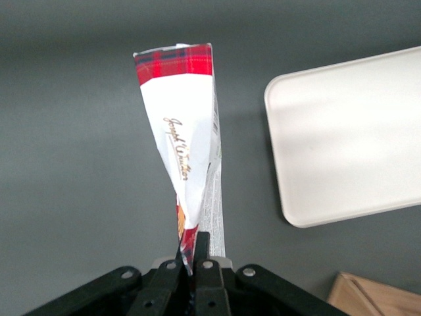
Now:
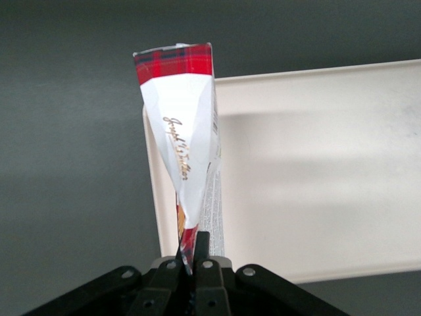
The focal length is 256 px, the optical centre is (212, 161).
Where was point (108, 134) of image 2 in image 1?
[235, 119]
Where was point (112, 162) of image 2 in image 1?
[239, 140]
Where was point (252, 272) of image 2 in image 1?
on the gripper
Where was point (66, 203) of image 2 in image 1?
hidden
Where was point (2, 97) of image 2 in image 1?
hidden
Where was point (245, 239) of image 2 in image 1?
[339, 187]
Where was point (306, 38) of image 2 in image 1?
[380, 28]
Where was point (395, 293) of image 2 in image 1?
out of view
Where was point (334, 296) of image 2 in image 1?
[408, 223]
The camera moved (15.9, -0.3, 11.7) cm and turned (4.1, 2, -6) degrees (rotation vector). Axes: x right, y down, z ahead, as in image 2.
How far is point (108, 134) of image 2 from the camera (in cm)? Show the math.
Same point in image 1: (235, 119)
Lens distortion: small
Corrected for the turn = (235, 119) rotated by (-4.1, -2, 6) degrees = (229, 140)
Parallax in x = 229 - 108 = 121 px
Pixels from centre = 229 - 212 = 17 px
Depth = (focal length * move right - pixels from centre * move ahead) / parallax = (256 * 15.9 - 17 * 11.7) / 121 = (4070.4 - 198.9) / 121 = 3871.5 / 121 = 32.0 cm
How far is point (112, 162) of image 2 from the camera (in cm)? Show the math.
Same point in image 1: (239, 140)
Lens distortion: small
Corrected for the turn = (239, 140) rotated by (-4.1, -2, 6) degrees = (231, 161)
Parallax in x = 231 - 112 = 119 px
Pixels from centre = 231 - 212 = 19 px
Depth = (focal length * move right - pixels from centre * move ahead) / parallax = (256 * 15.9 - 19 * 11.7) / 119 = (4070.4 - 222.3) / 119 = 3848.1 / 119 = 32.3 cm
